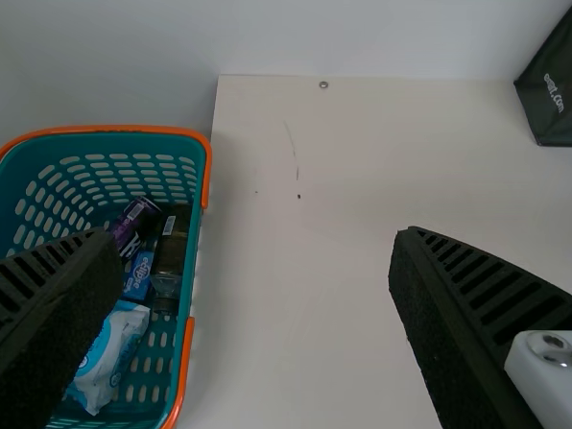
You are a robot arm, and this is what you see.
Checking: how far is the wet wipes pack at column 113, row 350 from my camera right now?
1: 0.50 m 2: 0.72 m 3: 1.04 m 4: 0.34 m

1

How far off is the surface at column 370, row 297 from whoever took this picture?
1: 1.42 m 2: 0.79 m 3: 2.53 m 4: 0.45 m

4

Q: distance between the surface at column 395, row 368 and the wet wipes pack at column 113, row 350?
1: 0.36 m 2: 0.86 m 3: 0.55 m 4: 0.23 m

1

If I'm looking through this camera, how far away is the surface at column 129, row 87?
1: 0.38 m 2: 0.62 m 3: 0.24 m

2

How far from the surface at column 129, row 87 is the surface at column 193, row 415?
1: 0.72 m 2: 0.51 m

2

How much depth separates the surface at column 193, row 415 from the surface at column 550, row 40?
1: 0.02 m 2: 0.04 m 3: 0.07 m 4: 0.13 m

4

